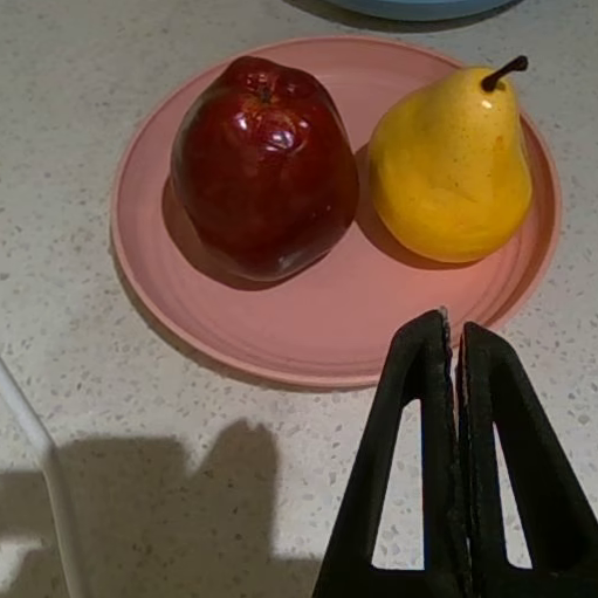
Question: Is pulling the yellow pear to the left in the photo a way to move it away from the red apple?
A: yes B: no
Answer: B

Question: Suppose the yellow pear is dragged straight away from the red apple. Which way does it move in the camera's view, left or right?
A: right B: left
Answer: A

